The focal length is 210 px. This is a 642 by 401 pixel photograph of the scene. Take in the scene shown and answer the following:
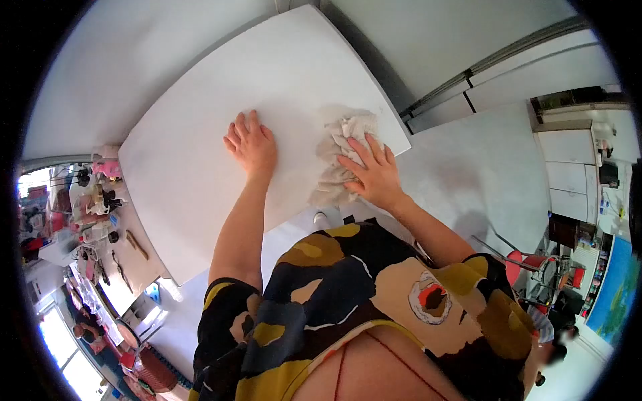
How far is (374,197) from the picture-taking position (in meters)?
0.424

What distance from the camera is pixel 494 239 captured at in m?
1.480

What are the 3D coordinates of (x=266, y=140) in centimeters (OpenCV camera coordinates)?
(-14.1, -14.8, 40.5)

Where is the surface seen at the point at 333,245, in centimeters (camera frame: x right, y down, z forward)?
(0.1, 6.4, 36.7)

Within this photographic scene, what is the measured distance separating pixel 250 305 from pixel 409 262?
0.719ft

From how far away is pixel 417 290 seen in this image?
0.710 ft

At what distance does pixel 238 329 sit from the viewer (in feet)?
0.591

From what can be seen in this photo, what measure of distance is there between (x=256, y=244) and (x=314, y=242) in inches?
4.17

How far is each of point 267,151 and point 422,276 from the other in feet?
1.200

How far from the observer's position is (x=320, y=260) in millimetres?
328

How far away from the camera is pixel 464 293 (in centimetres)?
22.8

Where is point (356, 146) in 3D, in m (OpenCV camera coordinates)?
(0.051, -0.134, 0.422)

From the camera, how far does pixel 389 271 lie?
25.4cm

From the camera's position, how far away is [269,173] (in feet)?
1.330

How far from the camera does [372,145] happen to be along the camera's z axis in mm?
423
